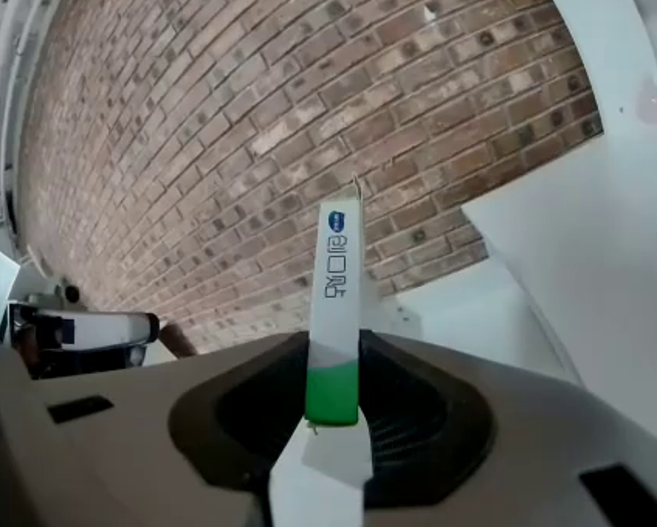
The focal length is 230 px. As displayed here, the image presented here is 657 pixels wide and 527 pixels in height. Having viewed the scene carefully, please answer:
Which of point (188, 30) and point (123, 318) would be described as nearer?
point (123, 318)

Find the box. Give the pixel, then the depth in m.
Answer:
(337, 273), 0.115 m

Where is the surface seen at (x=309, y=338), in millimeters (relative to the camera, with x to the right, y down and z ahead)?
(-9, 35, 110)

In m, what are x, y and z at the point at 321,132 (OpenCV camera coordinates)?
(-0.018, -0.313, 0.506)

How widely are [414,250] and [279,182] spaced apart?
1.356ft

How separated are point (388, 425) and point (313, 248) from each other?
612mm

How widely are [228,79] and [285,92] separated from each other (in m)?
0.175

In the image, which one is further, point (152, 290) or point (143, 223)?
point (152, 290)

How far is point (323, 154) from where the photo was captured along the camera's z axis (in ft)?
1.756

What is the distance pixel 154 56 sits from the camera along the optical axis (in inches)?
17.88

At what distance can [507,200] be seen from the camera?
33.5 centimetres

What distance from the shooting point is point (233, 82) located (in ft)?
1.556

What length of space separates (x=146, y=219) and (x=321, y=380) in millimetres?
1032

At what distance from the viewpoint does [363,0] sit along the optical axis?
31.6 cm

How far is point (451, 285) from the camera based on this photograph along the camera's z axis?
47.0 centimetres

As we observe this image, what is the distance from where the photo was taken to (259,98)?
0.487 meters

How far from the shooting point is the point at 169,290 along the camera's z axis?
99.4 centimetres

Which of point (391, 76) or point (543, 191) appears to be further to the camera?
point (391, 76)
